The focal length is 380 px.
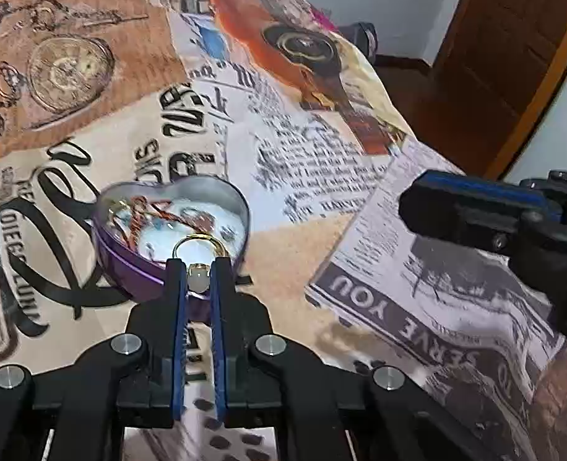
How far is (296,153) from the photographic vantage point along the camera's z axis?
0.344m

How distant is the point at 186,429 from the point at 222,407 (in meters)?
0.115

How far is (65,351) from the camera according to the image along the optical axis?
191 millimetres

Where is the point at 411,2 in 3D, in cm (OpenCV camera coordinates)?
(76.8, -117.9, 172.5)

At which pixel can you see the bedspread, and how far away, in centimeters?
(324, 160), 34.8 centimeters

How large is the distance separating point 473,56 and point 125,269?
2154mm

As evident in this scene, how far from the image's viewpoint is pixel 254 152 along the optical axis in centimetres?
33.4

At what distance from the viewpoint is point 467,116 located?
189.6cm

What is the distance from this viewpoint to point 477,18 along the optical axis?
5.397 feet

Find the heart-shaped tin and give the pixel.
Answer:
[132,262]

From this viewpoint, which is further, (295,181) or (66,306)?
(295,181)

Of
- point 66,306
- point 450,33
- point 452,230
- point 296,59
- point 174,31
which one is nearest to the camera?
point 452,230

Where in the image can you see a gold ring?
(196, 249)

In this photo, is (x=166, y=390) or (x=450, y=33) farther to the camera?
(x=450, y=33)

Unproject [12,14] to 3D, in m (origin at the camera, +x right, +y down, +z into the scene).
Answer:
(-0.372, -0.300, 0.370)

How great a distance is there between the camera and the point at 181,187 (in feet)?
0.832

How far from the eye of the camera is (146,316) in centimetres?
9.2

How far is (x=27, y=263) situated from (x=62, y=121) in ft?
0.884

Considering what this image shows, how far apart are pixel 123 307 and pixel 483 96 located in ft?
6.883

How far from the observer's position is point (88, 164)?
290 mm
